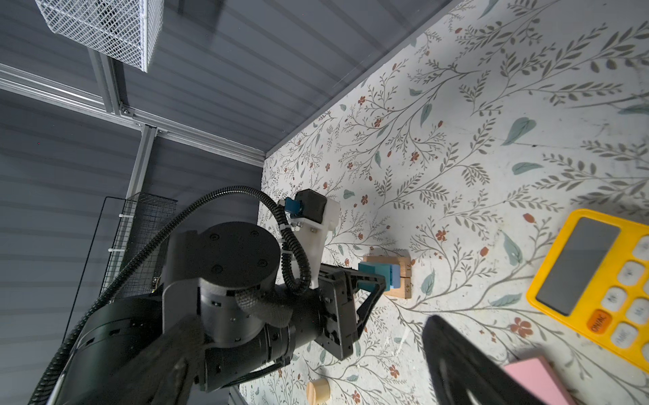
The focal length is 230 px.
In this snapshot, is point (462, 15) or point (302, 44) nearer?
point (462, 15)

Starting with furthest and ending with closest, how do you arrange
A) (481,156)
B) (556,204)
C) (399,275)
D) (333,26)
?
(333,26)
(399,275)
(481,156)
(556,204)

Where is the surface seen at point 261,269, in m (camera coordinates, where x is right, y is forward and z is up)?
(-0.033, 0.143, -0.043)

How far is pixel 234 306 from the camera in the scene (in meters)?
0.134

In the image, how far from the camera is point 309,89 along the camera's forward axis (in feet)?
1.858

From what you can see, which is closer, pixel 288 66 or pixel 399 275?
pixel 399 275

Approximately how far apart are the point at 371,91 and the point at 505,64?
0.214m

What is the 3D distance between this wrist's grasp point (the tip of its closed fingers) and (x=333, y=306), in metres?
0.118

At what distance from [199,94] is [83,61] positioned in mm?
241

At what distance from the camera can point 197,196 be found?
77.8 centimetres

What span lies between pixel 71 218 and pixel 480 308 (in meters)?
0.875

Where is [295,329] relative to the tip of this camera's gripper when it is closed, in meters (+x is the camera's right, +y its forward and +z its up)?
(-0.014, 0.107, -0.059)

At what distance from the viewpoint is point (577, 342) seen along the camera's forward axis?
18.3cm

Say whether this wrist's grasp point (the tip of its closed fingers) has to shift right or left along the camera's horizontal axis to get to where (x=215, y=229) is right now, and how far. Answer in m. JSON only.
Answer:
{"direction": "left", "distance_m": 0.069}

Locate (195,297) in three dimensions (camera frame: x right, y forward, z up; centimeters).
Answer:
(-6.8, 13.2, -5.4)

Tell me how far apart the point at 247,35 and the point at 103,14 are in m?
0.221

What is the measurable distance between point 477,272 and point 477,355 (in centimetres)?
22.2

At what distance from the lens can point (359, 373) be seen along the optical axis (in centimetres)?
34.7

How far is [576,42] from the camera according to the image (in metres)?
0.214

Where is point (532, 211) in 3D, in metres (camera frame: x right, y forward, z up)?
(0.212, 0.218, -0.012)

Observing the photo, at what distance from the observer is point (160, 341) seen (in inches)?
2.97

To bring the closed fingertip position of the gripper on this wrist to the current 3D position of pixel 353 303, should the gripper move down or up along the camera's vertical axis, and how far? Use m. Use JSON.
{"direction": "down", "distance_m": 0.041}

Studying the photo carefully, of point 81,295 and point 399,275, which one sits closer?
point 399,275

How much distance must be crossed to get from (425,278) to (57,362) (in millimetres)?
351

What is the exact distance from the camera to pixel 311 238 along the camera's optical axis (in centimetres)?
23.2

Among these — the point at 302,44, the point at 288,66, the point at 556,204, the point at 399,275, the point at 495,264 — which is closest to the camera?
the point at 556,204

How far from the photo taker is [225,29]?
1.397 ft
